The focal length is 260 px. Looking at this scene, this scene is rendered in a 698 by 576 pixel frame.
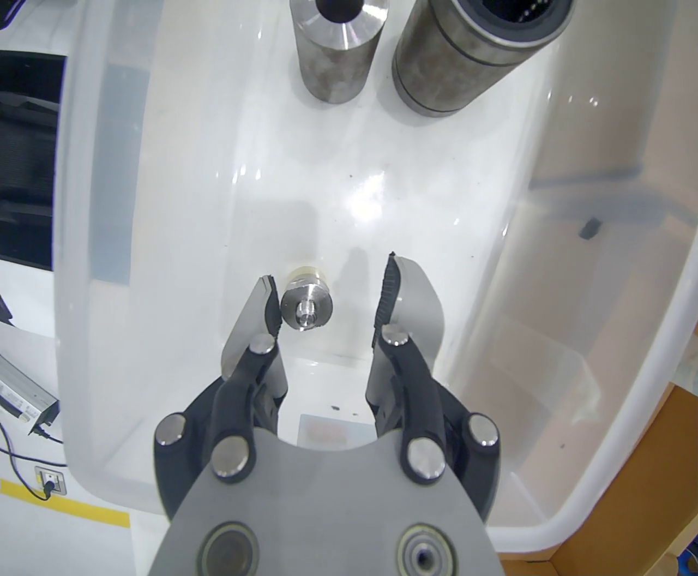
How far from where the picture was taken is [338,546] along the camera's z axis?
0.148ft

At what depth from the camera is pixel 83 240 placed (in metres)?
0.064

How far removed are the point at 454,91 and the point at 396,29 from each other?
0.204 feet

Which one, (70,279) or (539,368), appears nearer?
(70,279)

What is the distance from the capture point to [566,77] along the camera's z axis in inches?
5.28

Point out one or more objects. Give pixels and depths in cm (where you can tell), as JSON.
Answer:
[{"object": "plain steel cylinder", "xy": [337, 48], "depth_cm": 9.5}, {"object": "clear plastic bin", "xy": [617, 448]}, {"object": "small steel fitting", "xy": [305, 307]}]

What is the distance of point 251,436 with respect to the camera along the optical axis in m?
0.061

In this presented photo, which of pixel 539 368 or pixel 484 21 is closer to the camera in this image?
pixel 484 21

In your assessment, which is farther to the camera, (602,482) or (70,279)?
(602,482)

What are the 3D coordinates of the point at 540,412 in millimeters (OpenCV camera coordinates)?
(97, 63, 117)

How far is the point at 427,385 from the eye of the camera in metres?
0.074

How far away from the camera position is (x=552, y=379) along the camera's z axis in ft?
0.380

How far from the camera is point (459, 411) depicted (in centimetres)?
7.4

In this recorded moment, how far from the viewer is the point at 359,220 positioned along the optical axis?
6.32 inches

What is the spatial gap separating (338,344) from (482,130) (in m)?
0.163

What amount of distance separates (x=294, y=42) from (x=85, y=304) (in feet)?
0.524

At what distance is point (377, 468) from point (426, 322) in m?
0.057

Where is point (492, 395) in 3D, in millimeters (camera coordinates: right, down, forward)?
(92, 69, 150)
